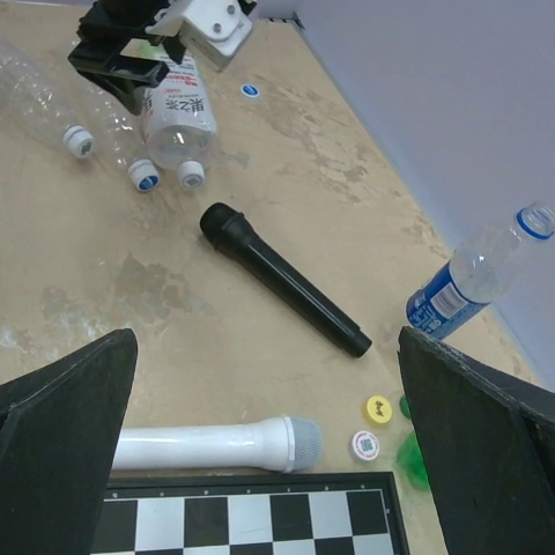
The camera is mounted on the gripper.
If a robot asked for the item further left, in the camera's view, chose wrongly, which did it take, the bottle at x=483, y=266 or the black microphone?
The bottle
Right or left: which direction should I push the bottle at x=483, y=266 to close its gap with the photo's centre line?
Left
